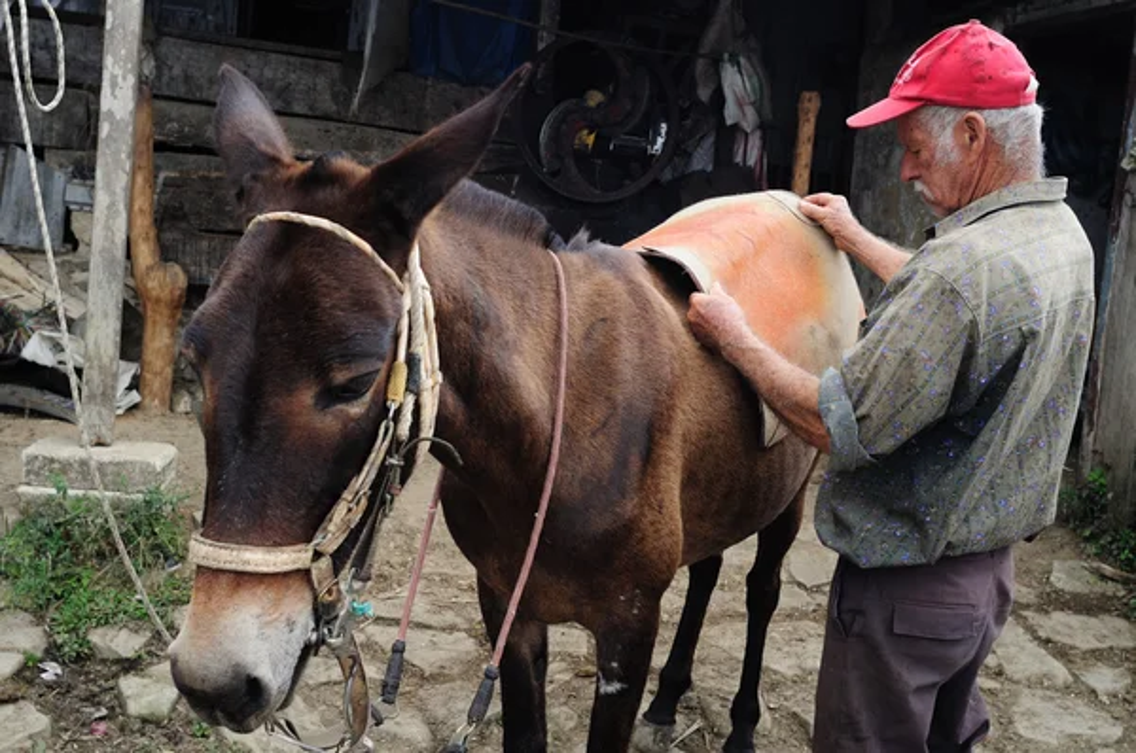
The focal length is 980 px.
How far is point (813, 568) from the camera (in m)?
5.29
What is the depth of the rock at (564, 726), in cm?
372.5
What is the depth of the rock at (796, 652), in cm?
443.4
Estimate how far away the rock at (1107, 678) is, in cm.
436.3
